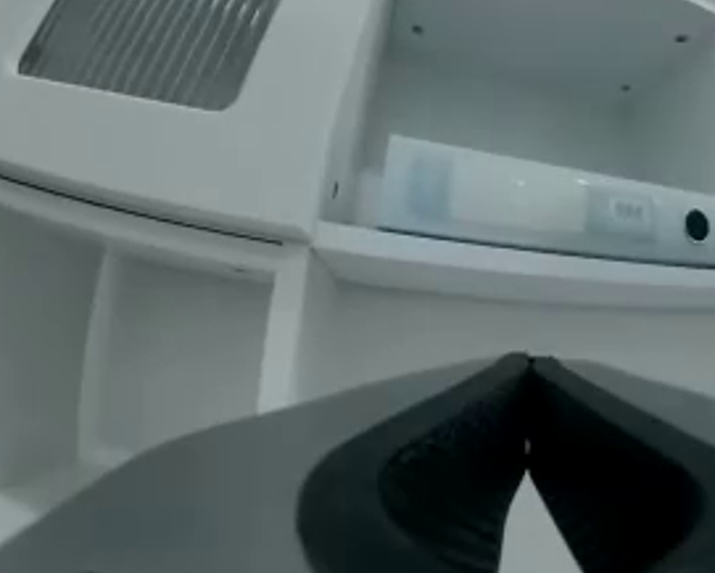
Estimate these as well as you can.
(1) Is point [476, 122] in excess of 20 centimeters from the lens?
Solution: Yes.
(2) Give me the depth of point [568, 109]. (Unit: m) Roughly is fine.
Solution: 0.47 meters.
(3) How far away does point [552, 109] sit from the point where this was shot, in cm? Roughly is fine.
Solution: 47 centimeters.
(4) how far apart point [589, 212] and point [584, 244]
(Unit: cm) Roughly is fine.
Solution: 2 centimeters.
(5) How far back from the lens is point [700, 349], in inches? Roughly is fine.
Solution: 18 inches.
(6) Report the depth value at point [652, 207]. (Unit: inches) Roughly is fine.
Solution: 9 inches.
